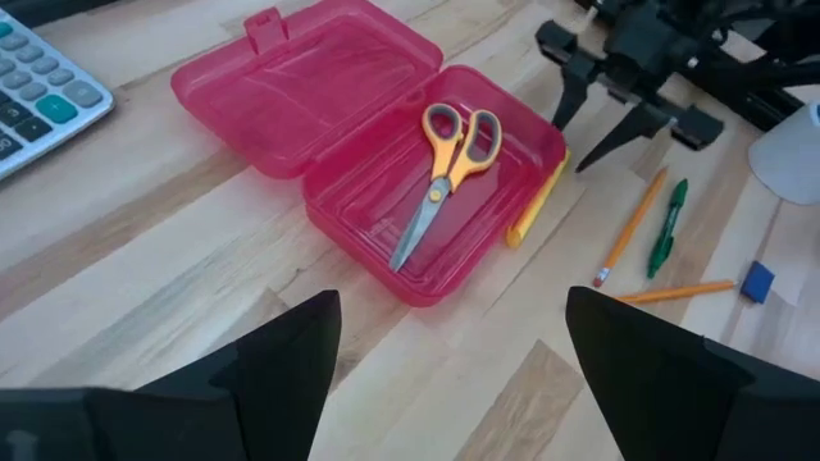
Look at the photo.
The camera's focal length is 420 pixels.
What's the sideways correction so the jaws line up with the grey calculator (centimetres)? A rough figure will do. Say it as you would aloud.

Twenty-eight centimetres left.

For alignment with the red case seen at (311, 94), is a left correction of the hand required?

Yes.

The yellow-handled scissors: left or right of the hand?

Right.

Which vertical way does the arm shift, in its camera's picture, to aim straight at the red case?

Up.

how far do the fingers have to go forward to get to the red case
Answer in centimetres. A rough figure will do. Say it as you would aloud.

Thirty centimetres.

